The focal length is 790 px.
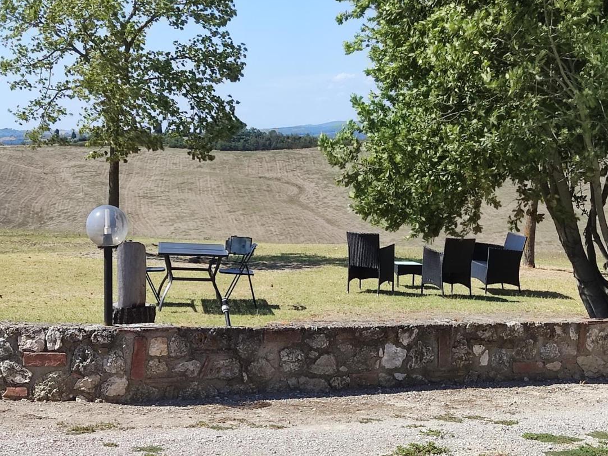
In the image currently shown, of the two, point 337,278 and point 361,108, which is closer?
point 361,108

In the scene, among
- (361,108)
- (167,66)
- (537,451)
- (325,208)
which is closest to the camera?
(537,451)

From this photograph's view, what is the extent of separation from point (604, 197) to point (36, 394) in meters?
6.68

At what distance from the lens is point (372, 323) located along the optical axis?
705 cm

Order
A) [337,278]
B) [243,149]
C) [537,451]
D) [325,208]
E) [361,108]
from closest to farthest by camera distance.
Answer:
[537,451] < [361,108] < [337,278] < [325,208] < [243,149]

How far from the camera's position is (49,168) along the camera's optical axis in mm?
38313

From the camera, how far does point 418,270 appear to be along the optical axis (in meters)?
13.6

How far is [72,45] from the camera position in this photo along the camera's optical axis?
2092 centimetres

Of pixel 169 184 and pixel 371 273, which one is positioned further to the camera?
pixel 169 184

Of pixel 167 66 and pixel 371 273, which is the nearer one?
pixel 371 273

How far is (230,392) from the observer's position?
625 centimetres

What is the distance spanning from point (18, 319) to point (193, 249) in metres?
2.69

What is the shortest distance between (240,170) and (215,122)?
63.2ft

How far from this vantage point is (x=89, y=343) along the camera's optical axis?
230 inches

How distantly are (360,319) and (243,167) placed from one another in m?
32.0

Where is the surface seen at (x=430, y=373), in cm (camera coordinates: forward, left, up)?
(683, -109, -125)

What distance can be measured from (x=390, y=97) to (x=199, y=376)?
5.75 metres

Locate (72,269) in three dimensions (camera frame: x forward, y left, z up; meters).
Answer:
(14.97, 4.36, -0.79)

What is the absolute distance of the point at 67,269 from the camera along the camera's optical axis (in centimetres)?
1493

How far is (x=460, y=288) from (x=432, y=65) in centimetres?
588

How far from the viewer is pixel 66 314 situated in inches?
370

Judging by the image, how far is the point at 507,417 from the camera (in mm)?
5912

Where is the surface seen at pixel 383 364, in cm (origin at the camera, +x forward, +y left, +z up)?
(669, -67, -115)
